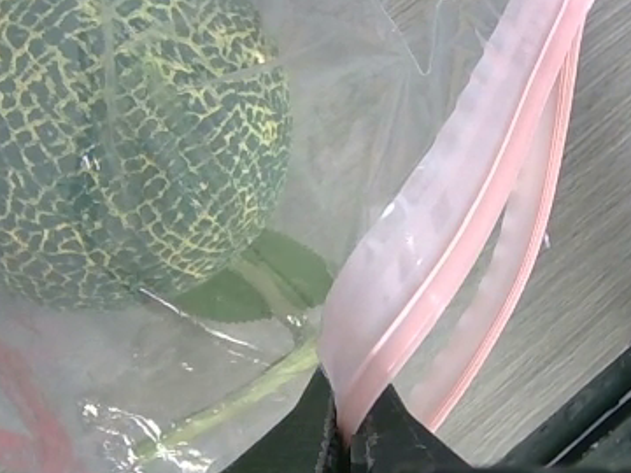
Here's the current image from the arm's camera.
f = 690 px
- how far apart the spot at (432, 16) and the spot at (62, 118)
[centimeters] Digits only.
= 18.0
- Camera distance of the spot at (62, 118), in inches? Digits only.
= 9.0
